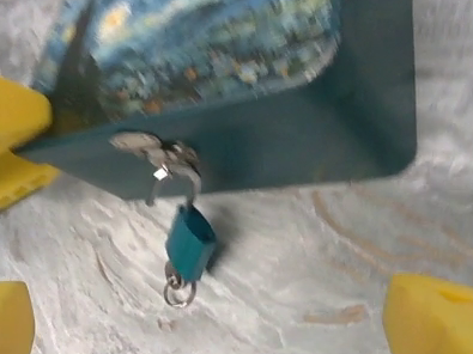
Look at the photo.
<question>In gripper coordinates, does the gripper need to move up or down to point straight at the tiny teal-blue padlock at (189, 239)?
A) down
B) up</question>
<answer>A) down</answer>
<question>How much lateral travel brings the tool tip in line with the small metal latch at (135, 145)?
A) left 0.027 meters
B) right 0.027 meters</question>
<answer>A) left 0.027 meters</answer>
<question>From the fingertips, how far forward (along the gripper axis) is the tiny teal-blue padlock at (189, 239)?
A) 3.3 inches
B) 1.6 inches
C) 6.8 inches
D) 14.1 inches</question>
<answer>A) 3.3 inches</answer>
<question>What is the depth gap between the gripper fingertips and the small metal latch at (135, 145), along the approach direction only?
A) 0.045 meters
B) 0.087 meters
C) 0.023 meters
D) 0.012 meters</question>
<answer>B) 0.087 meters</answer>
